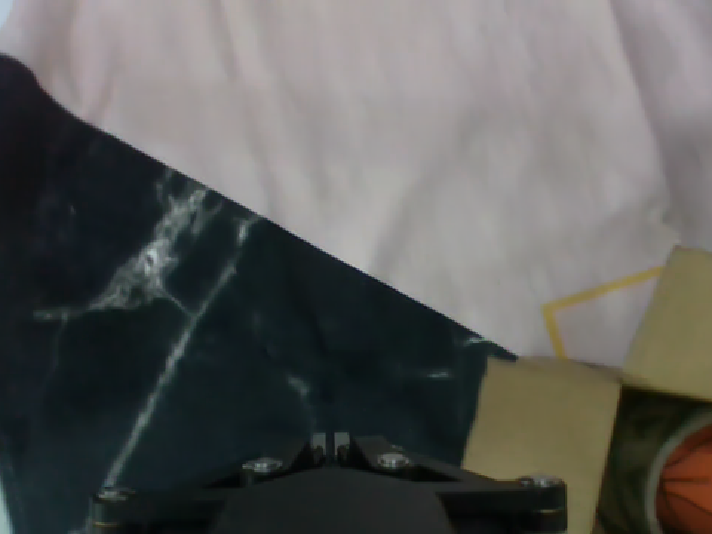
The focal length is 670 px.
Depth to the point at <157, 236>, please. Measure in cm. 38.6 cm.
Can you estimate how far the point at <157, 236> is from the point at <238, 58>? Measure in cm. 11.4 cm.
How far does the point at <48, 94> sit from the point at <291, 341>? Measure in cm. 19.6 cm.
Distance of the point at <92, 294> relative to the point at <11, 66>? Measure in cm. 12.9 cm.
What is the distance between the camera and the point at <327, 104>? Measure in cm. 39.1 cm.
